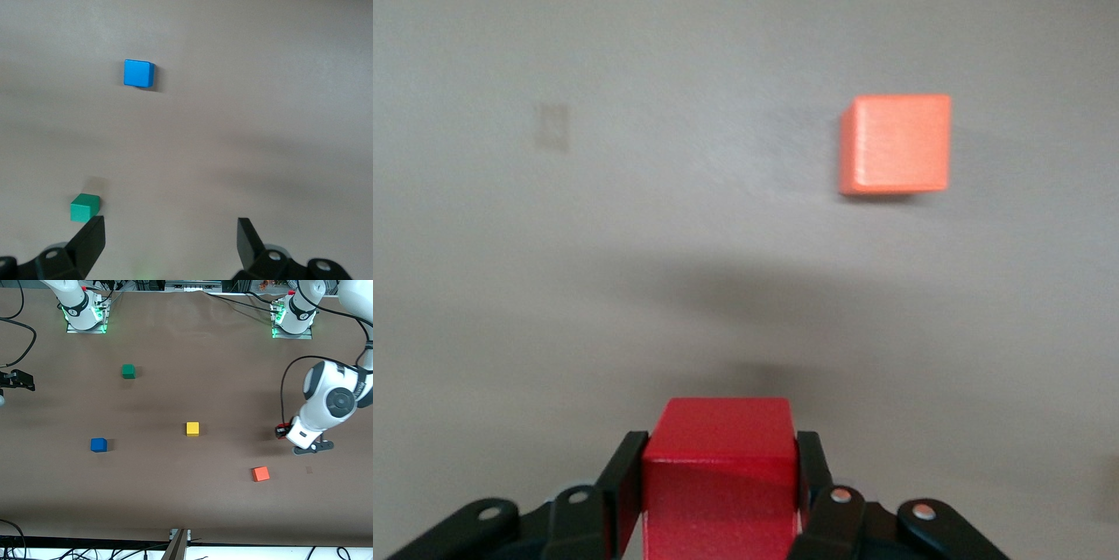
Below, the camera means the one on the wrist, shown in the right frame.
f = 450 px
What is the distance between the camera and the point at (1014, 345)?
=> ~12.0 inches
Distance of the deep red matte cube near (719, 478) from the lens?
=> ~5.4 inches
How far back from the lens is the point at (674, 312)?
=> ~12.1 inches
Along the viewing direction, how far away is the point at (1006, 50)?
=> ~10.8 inches
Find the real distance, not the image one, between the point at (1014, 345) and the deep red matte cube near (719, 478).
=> ~9.9 inches
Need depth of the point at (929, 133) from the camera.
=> ~9.4 inches
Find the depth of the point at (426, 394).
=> ~12.6 inches
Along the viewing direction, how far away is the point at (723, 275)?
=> ~11.9 inches
